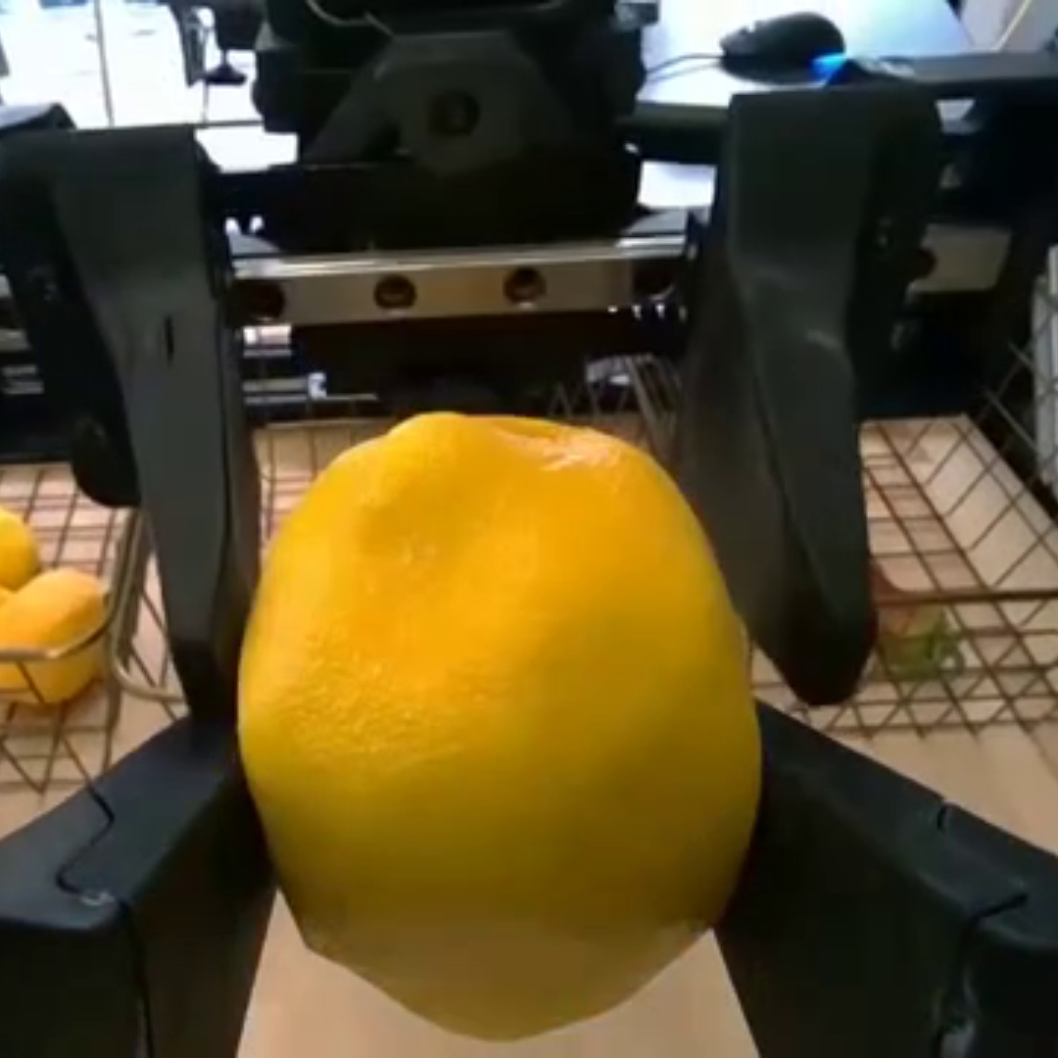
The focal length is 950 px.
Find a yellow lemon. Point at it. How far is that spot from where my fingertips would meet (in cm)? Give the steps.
Where the fingertips would meet: at (493, 704), depth ≈ 11.0 cm
Yellow lemon: at (504, 745), depth ≈ 7.4 cm
Forward = object depth - fingertip depth = 7.4 - 11.0 = -3.6 cm
Right of the fingertips ≈ -0.2 cm
Down from the fingertips ≈ -0.3 cm
Total distance = √(forward² + right² + down²) = √((-3.6)² + (-0.2)² + (-0.3)²) = 3.6 cm
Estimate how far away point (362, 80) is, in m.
0.14
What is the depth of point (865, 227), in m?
0.12
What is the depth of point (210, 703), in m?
0.09
